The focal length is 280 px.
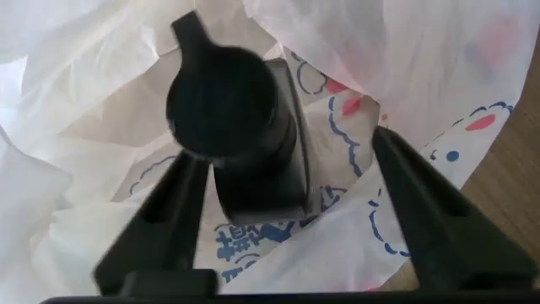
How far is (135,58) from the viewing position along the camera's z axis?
195 mm

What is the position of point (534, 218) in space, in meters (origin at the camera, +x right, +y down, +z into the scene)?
(0.154, 0.039, 0.159)

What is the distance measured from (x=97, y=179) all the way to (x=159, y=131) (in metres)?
0.051

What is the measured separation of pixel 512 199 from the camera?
0.532 ft

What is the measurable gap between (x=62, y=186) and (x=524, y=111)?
0.295m

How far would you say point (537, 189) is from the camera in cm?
16.2

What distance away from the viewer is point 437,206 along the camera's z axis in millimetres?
85

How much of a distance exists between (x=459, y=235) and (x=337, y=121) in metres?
0.124

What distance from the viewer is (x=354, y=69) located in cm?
18.4

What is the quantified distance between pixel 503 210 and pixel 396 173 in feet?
0.358

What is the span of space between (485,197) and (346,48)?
4.94 inches

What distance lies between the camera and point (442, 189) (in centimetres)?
8.9

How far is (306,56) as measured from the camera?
19.3 centimetres

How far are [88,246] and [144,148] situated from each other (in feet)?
0.231

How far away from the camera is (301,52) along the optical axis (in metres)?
0.194

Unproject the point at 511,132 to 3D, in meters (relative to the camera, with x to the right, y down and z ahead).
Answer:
(0.151, -0.012, 0.169)

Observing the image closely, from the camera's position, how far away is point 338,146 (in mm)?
188

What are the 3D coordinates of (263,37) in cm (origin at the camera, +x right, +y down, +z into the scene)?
(-0.4, -8.3, 20.0)
